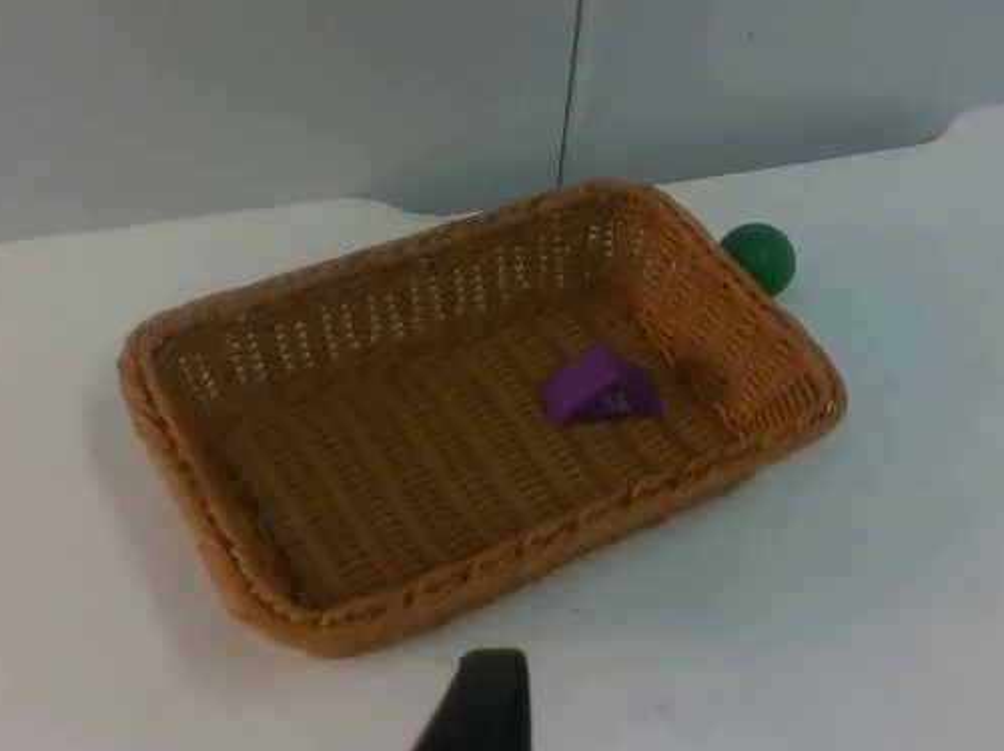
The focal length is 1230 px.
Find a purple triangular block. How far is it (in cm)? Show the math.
Pixel: (600, 387)
Endpoints: (542, 388), (652, 376)
Size in the image = √((652 − 542)² + (388 − 376)²) = 111 px
Real size ≈ 5.7 cm
Depth = focal length × real size / size in the image = 1230 × 5.7 / 111 = 63.2 cm
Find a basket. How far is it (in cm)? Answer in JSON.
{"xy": [341, 423], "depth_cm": 61.4}
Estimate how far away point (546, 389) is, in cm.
63.1
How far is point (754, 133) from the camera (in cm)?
82.4
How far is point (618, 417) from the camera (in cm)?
62.8
